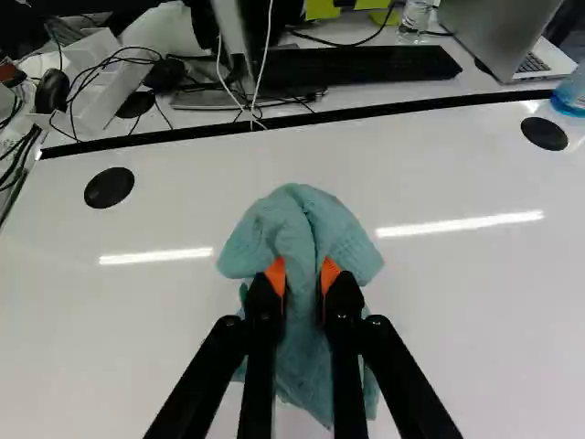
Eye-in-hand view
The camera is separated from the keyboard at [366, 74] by 18.1 inches.
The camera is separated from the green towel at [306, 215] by 5.7 inches.
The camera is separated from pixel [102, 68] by 17.3 inches.
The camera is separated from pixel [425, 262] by 12.3 inches.
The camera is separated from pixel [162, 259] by 12.8 inches.
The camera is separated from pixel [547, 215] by 13.3 inches.
